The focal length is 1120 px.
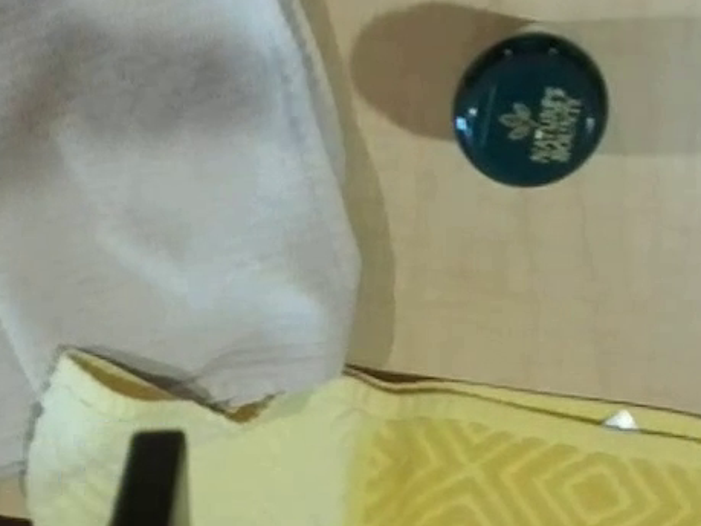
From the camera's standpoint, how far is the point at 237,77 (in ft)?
1.496

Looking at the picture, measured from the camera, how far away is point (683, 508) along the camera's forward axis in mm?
476

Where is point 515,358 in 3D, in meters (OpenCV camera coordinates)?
(0.070, 0.041, 0.479)

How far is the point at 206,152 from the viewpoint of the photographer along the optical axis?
46.6 cm

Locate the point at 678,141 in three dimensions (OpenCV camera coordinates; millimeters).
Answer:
(127, -46, 450)

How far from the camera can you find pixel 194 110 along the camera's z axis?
0.463 m

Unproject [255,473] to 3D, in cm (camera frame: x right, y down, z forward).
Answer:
(-4.3, 9.6, 50.1)

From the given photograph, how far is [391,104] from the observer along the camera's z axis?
0.463m

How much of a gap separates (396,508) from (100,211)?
0.602 feet

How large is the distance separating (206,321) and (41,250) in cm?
8.0

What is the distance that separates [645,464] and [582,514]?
0.035 meters

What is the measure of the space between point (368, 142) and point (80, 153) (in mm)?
123

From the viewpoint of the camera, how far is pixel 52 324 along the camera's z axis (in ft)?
1.622

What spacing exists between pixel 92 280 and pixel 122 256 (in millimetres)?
19

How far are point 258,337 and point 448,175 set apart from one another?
10.3 cm

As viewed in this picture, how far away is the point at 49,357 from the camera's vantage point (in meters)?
0.499

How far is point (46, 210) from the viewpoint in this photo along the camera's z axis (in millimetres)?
484

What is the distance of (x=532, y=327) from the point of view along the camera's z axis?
475mm

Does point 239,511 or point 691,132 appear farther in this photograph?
point 239,511
